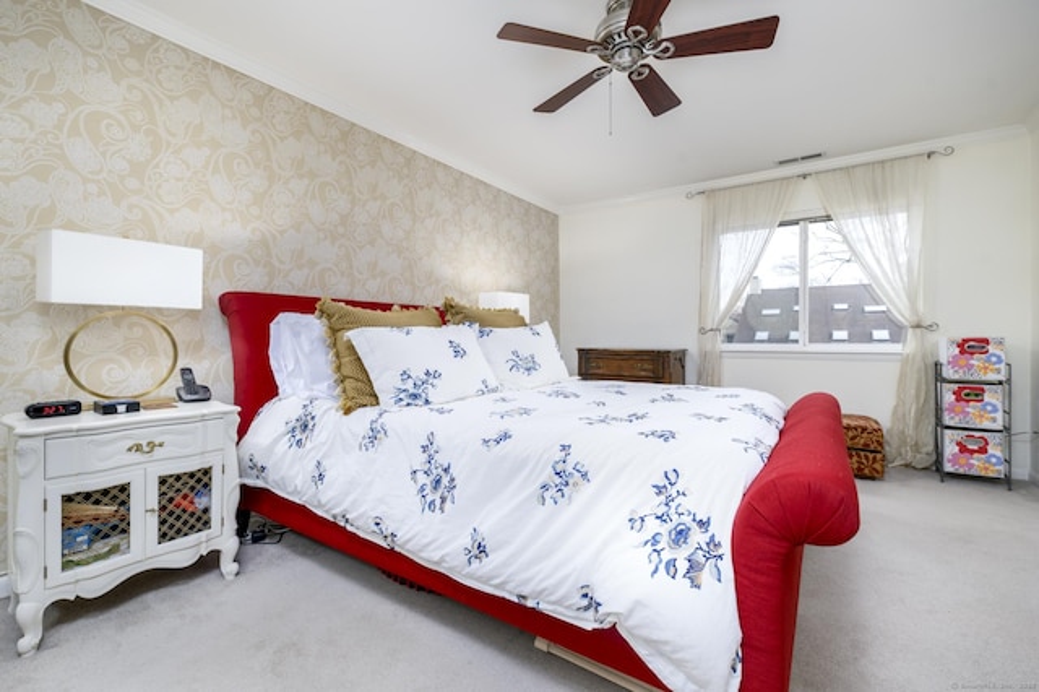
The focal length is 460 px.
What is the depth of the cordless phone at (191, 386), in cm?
202.3
